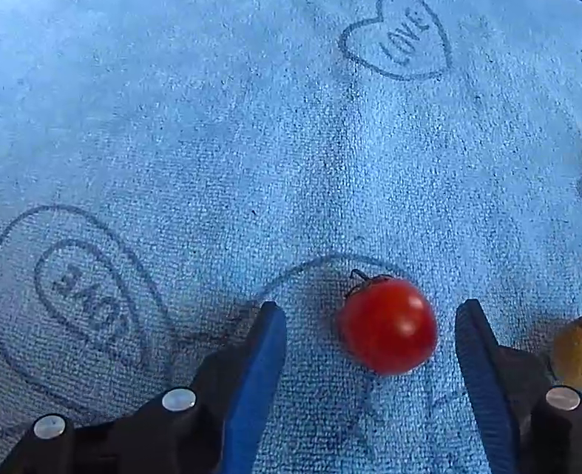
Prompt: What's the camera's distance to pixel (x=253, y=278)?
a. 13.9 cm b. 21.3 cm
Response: a.

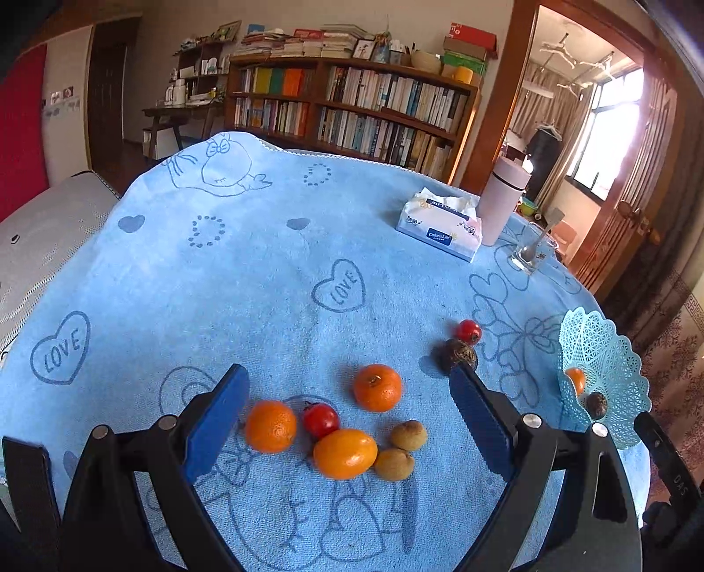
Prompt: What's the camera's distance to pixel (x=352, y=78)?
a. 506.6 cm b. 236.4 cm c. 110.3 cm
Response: c.

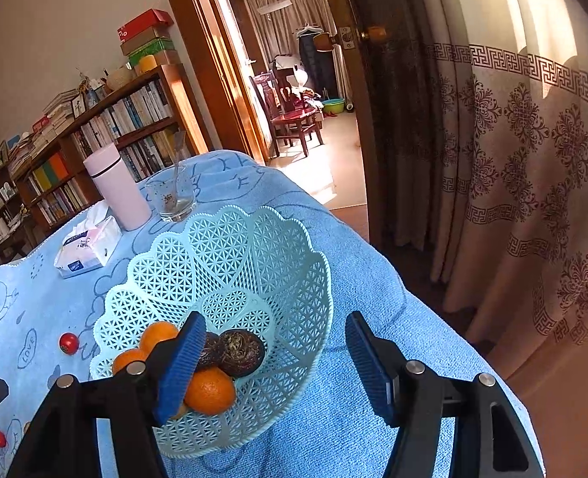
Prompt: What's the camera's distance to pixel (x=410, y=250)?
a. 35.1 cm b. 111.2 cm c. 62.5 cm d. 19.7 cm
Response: b.

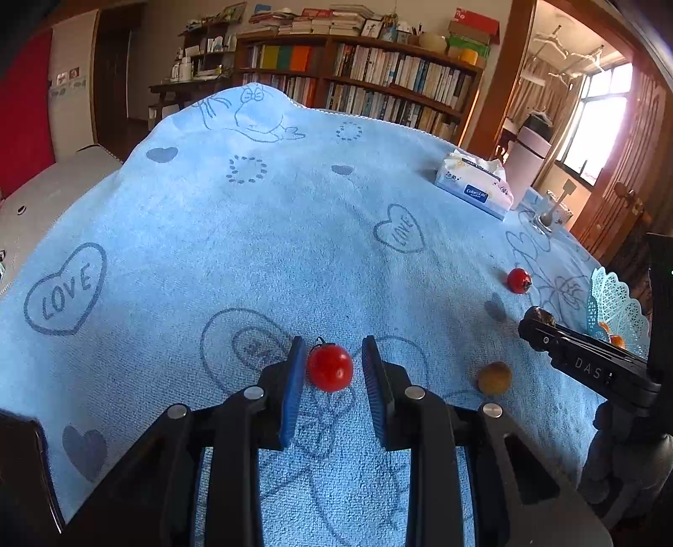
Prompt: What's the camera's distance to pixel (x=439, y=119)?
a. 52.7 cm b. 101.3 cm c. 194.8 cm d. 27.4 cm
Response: b.

